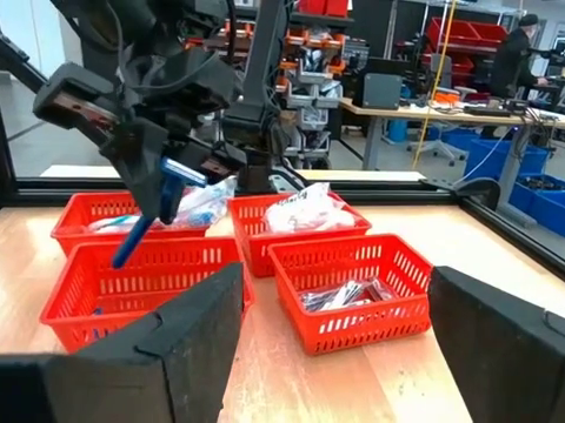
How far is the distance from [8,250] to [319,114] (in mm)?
1890

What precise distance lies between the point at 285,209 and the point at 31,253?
294 mm

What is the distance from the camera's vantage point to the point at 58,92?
0.274 metres

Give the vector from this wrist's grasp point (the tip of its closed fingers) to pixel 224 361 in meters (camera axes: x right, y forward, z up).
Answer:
(-0.028, -0.021, -0.015)

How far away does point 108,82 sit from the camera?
0.291m

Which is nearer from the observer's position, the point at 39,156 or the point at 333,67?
the point at 333,67

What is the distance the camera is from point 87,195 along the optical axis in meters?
0.468

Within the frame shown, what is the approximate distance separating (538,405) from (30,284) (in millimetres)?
445

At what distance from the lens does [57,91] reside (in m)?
0.274

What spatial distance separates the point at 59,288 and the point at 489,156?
10.883 feet

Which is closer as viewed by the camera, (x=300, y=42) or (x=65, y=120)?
(x=65, y=120)

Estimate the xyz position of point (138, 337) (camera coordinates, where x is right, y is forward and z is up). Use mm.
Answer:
(-24, 64, -21)

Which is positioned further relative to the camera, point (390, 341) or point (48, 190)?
point (48, 190)

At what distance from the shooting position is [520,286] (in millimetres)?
448

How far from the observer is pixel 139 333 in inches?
2.58

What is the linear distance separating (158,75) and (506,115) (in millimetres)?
2612

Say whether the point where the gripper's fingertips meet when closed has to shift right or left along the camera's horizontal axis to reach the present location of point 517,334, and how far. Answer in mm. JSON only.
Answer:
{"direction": "right", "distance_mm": 27}

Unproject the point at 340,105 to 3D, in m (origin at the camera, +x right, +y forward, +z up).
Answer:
(0.342, 2.215, 0.623)

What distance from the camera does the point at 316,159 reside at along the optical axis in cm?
230.2

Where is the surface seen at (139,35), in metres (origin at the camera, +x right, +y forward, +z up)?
(-0.124, 0.334, 0.153)

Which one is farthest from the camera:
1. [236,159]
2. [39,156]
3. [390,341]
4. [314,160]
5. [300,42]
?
[39,156]

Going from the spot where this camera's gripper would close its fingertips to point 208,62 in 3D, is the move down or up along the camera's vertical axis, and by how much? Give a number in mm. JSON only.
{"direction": "up", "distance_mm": 139}

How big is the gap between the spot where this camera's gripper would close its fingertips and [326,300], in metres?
0.268

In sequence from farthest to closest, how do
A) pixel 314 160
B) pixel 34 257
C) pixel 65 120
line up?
pixel 314 160
pixel 34 257
pixel 65 120

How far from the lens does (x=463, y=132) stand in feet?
12.756

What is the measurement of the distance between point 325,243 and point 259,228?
0.126 m

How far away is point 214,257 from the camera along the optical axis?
15.46 inches
